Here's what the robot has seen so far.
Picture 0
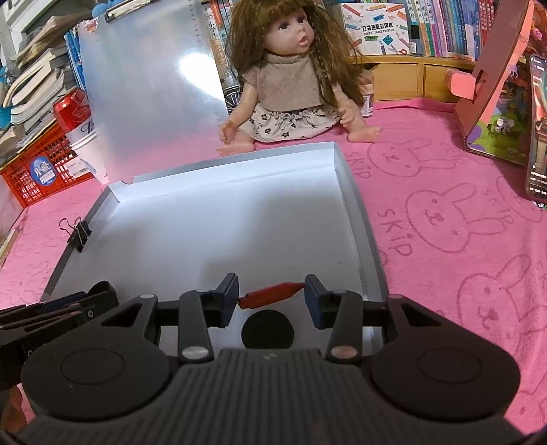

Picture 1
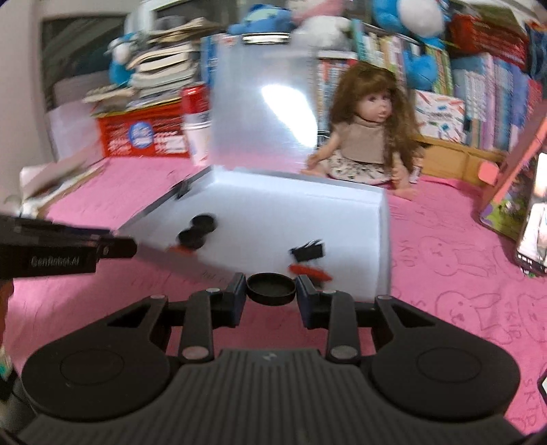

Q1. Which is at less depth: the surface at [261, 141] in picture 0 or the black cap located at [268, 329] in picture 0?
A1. The black cap located at [268, 329] in picture 0

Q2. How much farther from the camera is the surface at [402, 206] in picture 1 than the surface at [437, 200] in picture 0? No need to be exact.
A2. 0.17 metres

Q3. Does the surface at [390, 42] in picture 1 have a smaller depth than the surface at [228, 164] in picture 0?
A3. No

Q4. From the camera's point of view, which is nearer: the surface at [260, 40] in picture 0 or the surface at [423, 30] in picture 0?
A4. The surface at [260, 40] in picture 0

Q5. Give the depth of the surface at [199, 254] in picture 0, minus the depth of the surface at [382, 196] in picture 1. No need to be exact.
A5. -0.14 metres

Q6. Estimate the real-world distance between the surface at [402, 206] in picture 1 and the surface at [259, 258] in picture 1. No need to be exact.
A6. Approx. 0.26 metres

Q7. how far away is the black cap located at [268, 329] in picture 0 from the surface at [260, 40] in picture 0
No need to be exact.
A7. Approx. 0.30 metres

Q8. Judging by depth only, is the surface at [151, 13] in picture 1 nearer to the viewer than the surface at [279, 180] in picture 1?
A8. No

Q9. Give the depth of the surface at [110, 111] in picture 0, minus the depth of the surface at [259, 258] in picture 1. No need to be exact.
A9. 0.05 metres

